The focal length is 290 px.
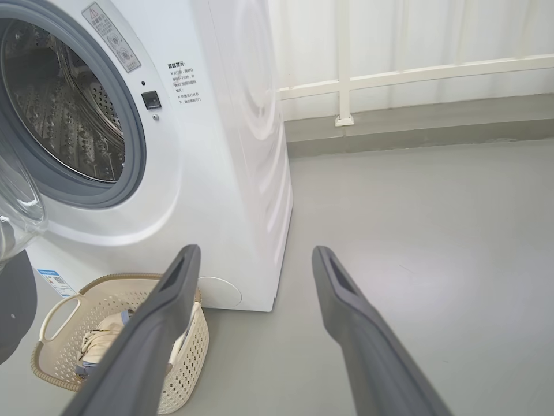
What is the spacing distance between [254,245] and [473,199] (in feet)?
2.124

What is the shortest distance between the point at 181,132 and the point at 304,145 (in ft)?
2.669

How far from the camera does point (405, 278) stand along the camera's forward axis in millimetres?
627

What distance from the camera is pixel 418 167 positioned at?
958 mm

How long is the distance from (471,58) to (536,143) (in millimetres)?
347

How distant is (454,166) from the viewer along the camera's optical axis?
3.069ft

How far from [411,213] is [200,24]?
2.265ft

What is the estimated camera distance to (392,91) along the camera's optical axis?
1.180m

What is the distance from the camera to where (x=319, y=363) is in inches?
19.86

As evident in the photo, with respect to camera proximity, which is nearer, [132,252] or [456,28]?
[132,252]

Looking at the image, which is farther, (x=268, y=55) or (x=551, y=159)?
(x=551, y=159)

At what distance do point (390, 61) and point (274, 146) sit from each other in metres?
0.701

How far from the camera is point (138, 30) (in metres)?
0.290

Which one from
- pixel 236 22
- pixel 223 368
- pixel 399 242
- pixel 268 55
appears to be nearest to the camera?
pixel 236 22

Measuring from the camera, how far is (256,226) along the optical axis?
46.6 cm

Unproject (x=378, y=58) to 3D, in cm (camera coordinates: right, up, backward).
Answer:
(36.2, 53.5, -105.4)

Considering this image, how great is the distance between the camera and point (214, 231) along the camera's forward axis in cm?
45.6

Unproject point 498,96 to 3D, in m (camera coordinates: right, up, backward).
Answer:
(0.828, 0.417, -1.130)

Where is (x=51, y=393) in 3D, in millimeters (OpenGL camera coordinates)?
(-443, -368, -504)

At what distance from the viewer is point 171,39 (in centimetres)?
29.1

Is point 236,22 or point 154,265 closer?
point 236,22

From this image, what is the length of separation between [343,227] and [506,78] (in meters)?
0.892

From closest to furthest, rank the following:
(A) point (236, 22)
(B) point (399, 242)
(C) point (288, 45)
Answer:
1. (A) point (236, 22)
2. (B) point (399, 242)
3. (C) point (288, 45)
